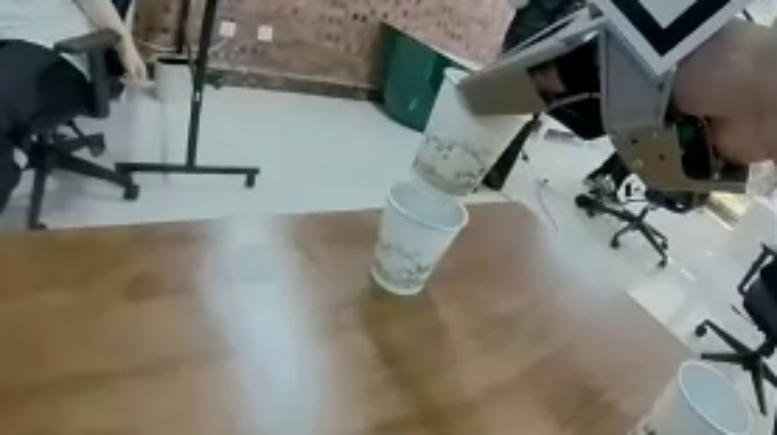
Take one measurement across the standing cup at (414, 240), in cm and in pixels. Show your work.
True span: about 6.1 cm
Endpoints: (380, 226), (445, 254)
Apparent span = sqrt((445 - 380)^2 + (254 - 226)^2) = 71 px
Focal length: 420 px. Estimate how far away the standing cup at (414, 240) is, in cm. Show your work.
Distance = focal length * true span / apparent span = 420 * 6.1 / 71 = 36.1 cm
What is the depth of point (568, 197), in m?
2.93
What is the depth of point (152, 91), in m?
2.04
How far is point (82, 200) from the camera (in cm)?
122.9
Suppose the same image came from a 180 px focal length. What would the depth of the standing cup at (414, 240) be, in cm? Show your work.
Distance = focal length * true span / apparent span = 180 * 6.1 / 71 = 15.5 cm
